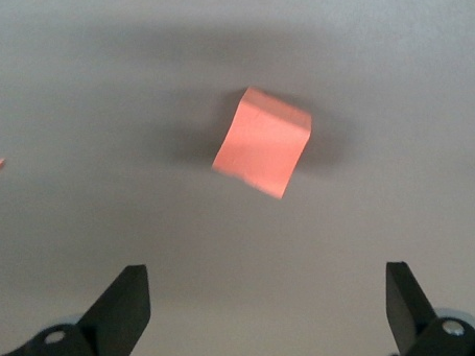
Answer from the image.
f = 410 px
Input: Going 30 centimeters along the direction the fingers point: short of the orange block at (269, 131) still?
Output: nope
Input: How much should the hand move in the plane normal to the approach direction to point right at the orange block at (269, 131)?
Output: 0.7 centimeters to the left; 3.7 centimeters up
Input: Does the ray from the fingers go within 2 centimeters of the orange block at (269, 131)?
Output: nope
